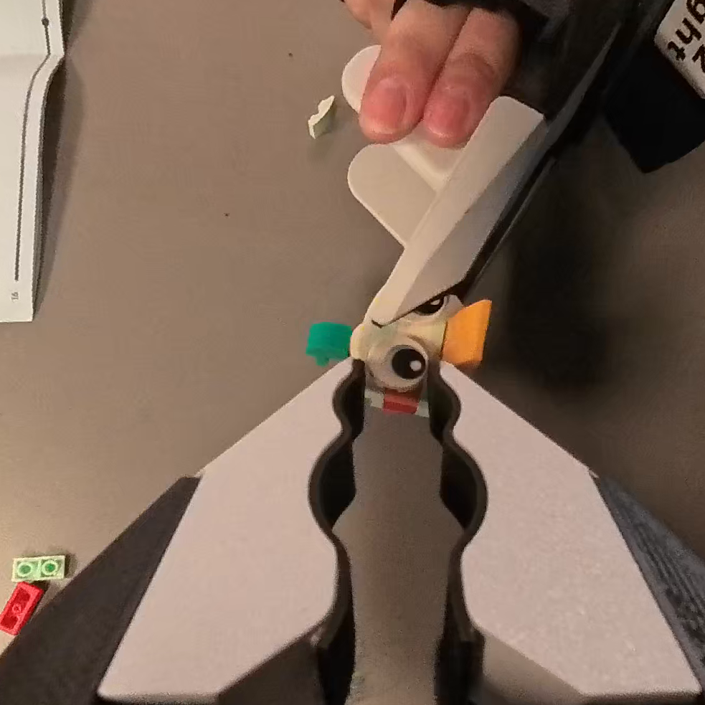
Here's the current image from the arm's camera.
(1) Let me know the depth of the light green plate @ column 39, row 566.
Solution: Estimated at 20.3 centimetres.
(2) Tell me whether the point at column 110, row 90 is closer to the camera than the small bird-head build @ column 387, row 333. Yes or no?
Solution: No.
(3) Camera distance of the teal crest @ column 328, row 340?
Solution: It's roughly 16.8 centimetres from the lens.
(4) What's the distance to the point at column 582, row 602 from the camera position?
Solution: Around 6.8 centimetres.
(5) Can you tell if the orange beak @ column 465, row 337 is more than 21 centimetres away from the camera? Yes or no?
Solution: No.
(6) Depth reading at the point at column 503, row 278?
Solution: Roughly 23.6 centimetres.
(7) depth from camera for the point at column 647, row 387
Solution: 21.5 centimetres.
